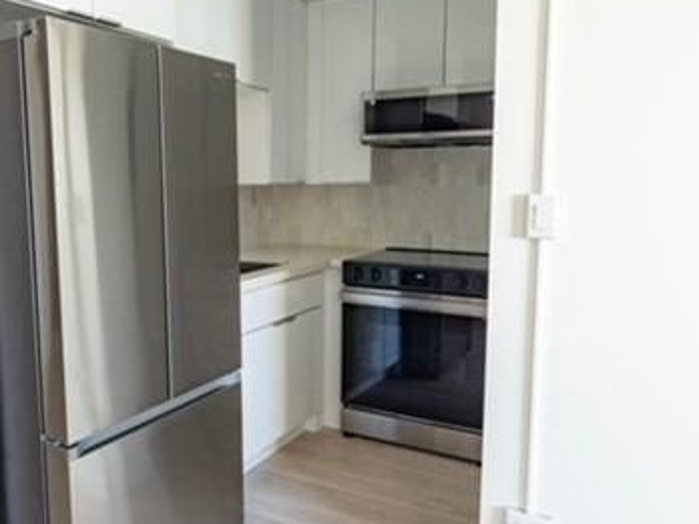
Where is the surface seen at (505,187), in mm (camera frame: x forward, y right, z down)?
(1799, 413, -205)

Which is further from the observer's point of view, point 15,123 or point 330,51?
point 330,51

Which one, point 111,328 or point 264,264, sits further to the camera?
point 264,264

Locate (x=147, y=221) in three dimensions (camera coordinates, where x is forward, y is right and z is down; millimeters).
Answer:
(1682, -565, -112)

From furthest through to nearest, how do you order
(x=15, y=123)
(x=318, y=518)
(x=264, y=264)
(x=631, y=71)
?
(x=264, y=264) > (x=318, y=518) > (x=631, y=71) > (x=15, y=123)

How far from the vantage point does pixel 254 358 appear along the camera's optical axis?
107 inches

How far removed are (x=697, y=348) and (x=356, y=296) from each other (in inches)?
67.9

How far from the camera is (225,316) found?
206 centimetres

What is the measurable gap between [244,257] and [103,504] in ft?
5.97

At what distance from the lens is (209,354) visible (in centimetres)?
198

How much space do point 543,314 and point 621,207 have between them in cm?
33

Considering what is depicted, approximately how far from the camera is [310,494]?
2.72 meters

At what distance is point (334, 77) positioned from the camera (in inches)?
138

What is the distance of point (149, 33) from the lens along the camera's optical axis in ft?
6.62

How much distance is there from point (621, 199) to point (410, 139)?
1579 mm

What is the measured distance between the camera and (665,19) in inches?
64.1

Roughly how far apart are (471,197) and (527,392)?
1.82 m

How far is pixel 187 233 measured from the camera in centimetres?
185

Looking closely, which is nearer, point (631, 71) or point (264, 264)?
point (631, 71)

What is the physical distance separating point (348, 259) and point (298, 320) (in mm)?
417

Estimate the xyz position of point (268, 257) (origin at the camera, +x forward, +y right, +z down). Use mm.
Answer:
(3276, -440, -23)

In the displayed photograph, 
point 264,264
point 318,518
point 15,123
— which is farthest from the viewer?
point 264,264

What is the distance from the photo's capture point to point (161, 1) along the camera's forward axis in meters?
2.05
